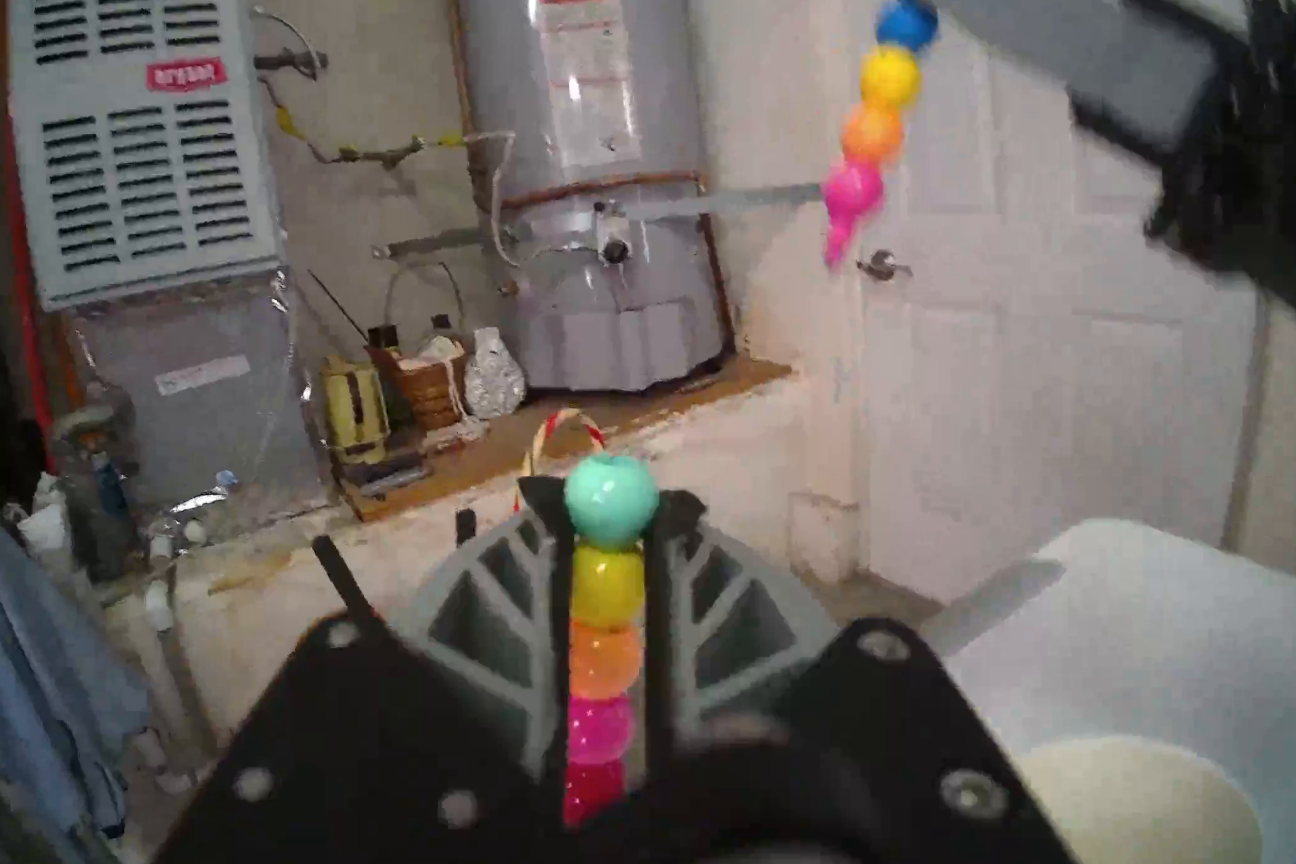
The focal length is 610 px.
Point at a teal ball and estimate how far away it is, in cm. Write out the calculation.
Location: (610, 495)
Endpoints: (583, 537), (636, 459)
Span in the image = √((636 − 583)² + (537 − 459)²) = 94 px
True span ≈ 1.6 cm
Distance from the camera = focal length × true span / span in the image = 610 × 1.6 / 94 = 10.4 cm
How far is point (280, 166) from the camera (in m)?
1.51
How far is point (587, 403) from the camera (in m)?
1.49
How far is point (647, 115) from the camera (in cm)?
140.6
